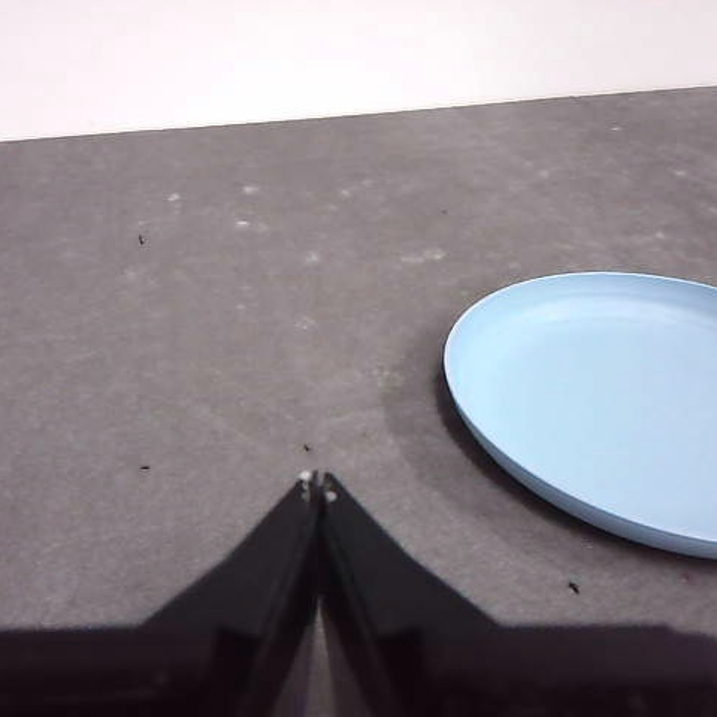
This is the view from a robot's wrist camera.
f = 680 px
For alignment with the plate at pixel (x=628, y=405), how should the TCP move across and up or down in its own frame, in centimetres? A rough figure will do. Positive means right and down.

(+15, +6)

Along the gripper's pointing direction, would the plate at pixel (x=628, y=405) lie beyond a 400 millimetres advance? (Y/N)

N.

